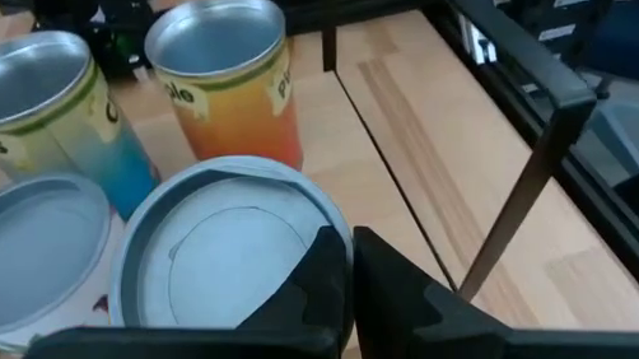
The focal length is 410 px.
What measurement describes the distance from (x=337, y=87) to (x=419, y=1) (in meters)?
0.21

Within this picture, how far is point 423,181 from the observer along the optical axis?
0.32 meters

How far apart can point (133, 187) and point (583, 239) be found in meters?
0.29

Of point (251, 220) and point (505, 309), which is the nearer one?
point (251, 220)

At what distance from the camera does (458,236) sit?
0.941 feet

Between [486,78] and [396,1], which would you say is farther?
[396,1]

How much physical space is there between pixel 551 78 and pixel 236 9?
6.27 inches

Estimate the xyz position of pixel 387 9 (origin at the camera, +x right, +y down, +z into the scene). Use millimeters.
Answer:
(75, -187, 452)

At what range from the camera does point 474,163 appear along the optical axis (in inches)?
12.82

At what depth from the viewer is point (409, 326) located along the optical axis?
0.06m

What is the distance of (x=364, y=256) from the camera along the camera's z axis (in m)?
0.09

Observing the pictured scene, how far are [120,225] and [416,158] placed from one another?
234 mm

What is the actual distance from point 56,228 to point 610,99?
157.2cm

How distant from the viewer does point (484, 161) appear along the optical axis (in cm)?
32.6

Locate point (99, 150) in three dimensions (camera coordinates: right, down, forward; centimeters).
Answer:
(-11.1, -1.4, 20.3)

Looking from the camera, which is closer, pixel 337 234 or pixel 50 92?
pixel 337 234

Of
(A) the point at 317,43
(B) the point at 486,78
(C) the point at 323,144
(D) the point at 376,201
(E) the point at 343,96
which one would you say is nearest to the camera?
(D) the point at 376,201

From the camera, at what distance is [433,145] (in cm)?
33.9

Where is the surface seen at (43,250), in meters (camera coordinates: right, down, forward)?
(-0.101, 0.026, 0.146)

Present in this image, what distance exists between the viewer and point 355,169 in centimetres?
26.8

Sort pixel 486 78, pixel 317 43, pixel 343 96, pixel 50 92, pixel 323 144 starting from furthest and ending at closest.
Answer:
pixel 317 43, pixel 486 78, pixel 343 96, pixel 323 144, pixel 50 92

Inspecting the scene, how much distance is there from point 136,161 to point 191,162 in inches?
1.93

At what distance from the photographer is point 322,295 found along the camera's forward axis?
0.224ft
